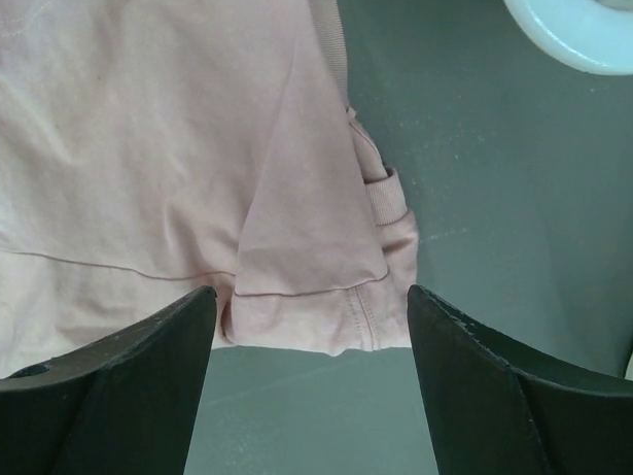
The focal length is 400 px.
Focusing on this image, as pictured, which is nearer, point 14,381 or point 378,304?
point 14,381

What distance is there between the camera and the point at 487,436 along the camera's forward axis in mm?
81

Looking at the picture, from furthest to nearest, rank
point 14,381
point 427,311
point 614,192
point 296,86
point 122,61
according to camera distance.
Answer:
point 614,192, point 122,61, point 296,86, point 427,311, point 14,381

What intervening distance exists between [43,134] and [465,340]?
8.69 inches

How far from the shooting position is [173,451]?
105mm

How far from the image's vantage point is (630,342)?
0.795 ft

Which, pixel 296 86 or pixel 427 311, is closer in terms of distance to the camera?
pixel 427 311

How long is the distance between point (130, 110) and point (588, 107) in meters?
0.23

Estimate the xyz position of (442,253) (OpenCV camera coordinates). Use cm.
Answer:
(7.1, 0.9, 22.6)

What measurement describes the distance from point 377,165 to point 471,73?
0.226 ft

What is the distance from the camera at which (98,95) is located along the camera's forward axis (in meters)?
0.20

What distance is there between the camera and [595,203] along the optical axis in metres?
0.22

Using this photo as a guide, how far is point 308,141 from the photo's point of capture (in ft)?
0.58

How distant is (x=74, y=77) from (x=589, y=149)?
0.866 ft

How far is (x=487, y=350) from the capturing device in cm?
8.7

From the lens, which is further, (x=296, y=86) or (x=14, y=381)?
(x=296, y=86)

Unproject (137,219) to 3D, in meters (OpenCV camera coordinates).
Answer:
(-0.096, -0.009, 0.217)

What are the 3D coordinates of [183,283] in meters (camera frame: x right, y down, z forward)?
(-0.070, 0.025, 0.214)

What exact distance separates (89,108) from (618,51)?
21.6 cm

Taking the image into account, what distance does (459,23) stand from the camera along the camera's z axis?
191mm

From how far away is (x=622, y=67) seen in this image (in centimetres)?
9.9

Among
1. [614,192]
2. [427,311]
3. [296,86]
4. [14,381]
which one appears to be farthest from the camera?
[614,192]

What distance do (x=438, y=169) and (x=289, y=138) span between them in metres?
0.08
